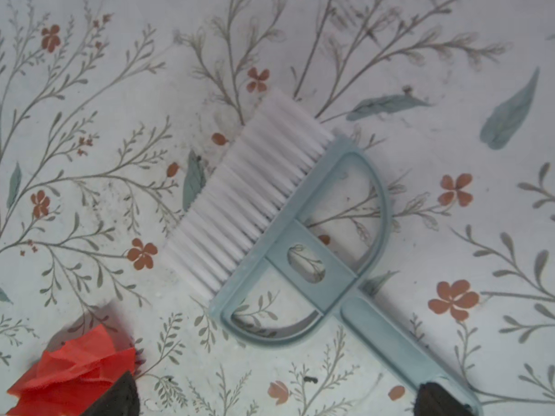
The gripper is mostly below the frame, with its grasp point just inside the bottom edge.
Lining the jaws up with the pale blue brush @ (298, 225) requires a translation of one centimetre right and two centimetres up.
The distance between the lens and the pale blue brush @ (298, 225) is fifteen centimetres.
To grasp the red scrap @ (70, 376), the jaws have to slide left.
